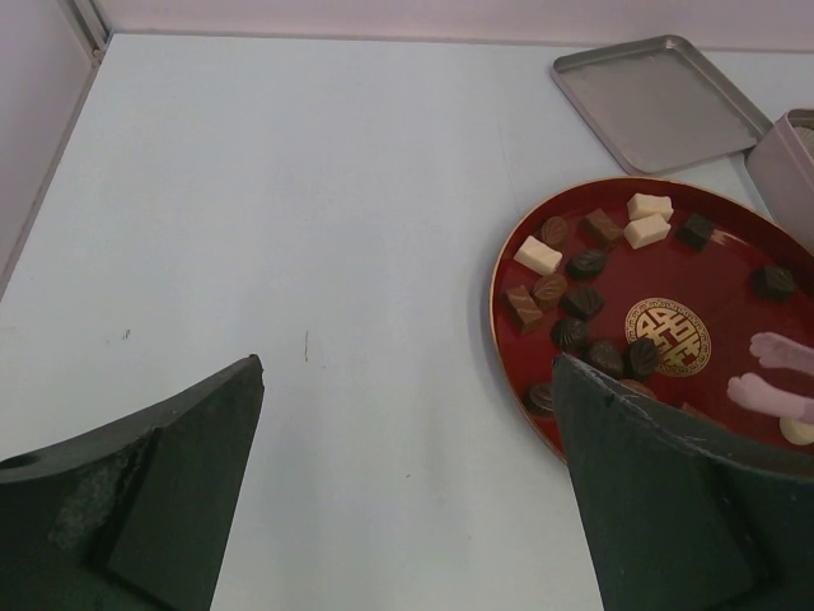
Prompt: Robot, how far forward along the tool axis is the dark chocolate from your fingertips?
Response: 21.1 cm

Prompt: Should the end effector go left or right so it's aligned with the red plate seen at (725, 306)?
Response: right

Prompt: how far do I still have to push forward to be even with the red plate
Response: 18.6 cm

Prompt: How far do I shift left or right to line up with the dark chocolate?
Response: right 14.9 cm

